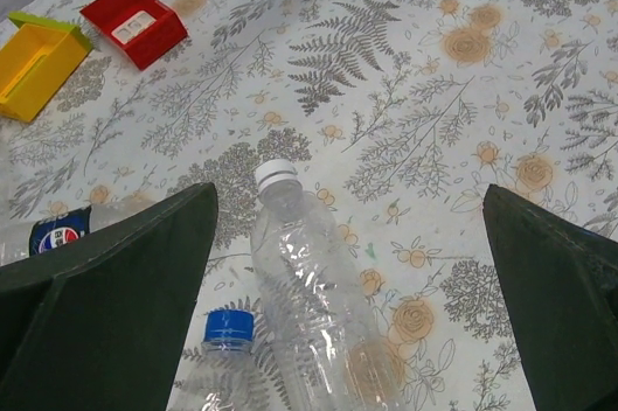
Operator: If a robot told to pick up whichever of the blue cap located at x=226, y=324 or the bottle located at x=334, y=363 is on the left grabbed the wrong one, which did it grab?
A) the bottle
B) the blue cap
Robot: A
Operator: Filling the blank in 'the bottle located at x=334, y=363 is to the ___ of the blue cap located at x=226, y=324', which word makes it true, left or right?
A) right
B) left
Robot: A
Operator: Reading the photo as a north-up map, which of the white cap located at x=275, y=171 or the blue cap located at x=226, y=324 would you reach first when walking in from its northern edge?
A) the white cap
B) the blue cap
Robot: A
